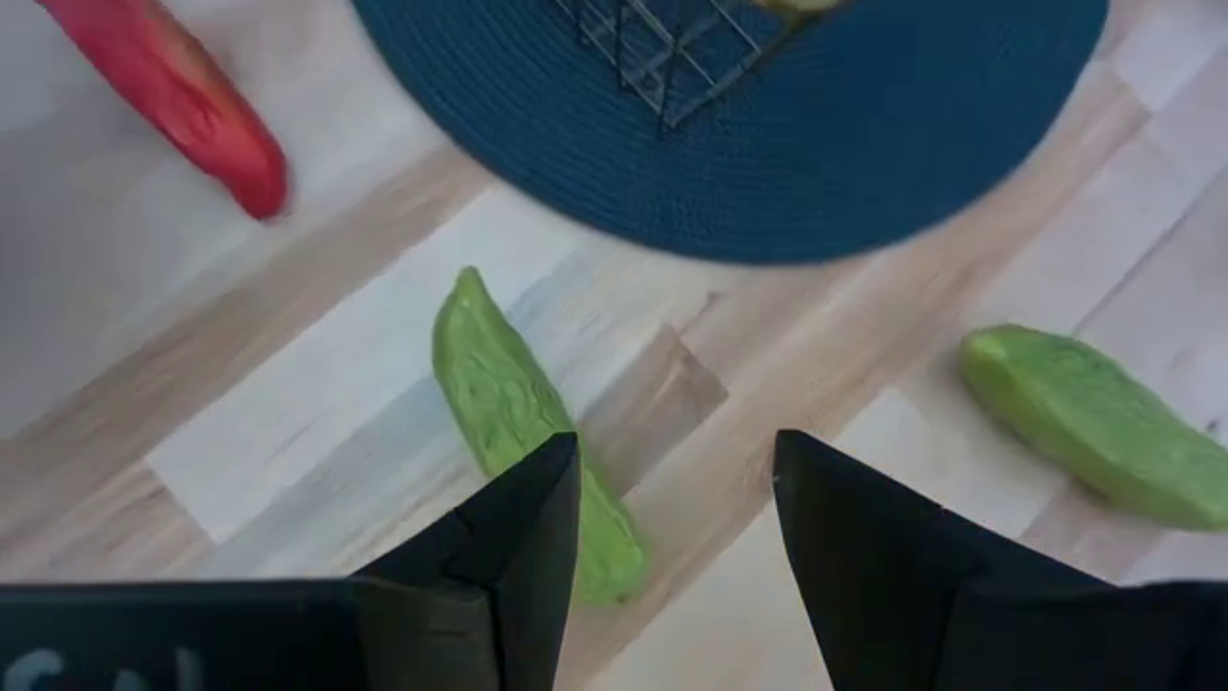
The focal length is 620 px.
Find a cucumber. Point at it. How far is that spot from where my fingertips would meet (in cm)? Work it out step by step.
Where the fingertips would meet: pixel (677, 461), depth ≈ 11.0 cm
Cucumber: pixel (1046, 382), depth ≈ 24.2 cm
Forward = object depth - fingertip depth = 24.2 - 11.0 = 13.2 cm
Right of the fingertips ≈ 15.7 cm
Down from the fingertips ≈ -0.7 cm
Straight-line distance = sqrt(forward^2 + right^2 + down^2) = sqrt(13.2^2 + 15.7^2 + (-0.7)^2) = 20.5 cm
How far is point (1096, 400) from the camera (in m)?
0.240
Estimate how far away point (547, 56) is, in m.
0.270
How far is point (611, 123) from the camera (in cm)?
27.0
